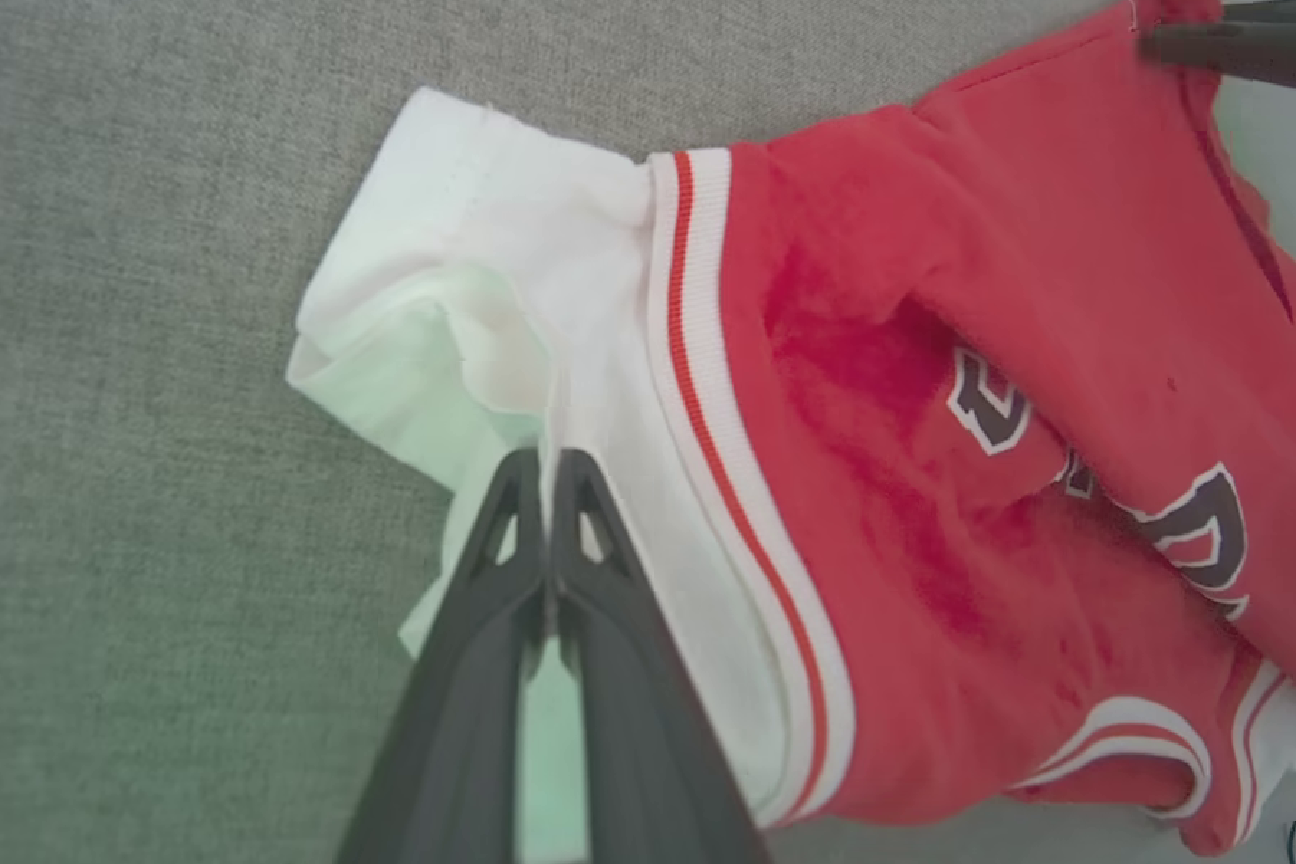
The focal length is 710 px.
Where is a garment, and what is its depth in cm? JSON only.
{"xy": [929, 348], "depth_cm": 15.5}
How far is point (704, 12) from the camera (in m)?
0.153
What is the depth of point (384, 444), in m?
0.120
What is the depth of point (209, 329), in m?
0.112
